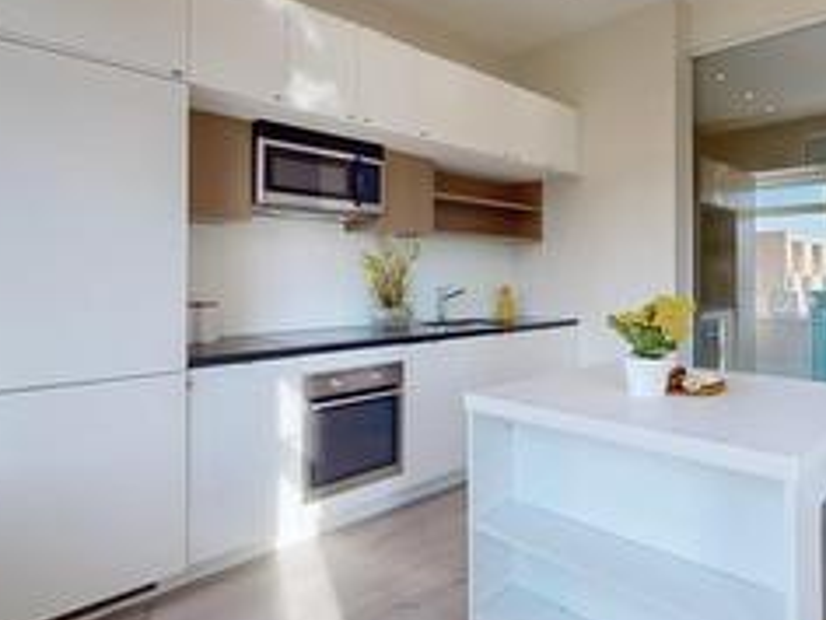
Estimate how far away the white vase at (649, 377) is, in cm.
175.5
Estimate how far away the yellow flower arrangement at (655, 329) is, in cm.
176.9
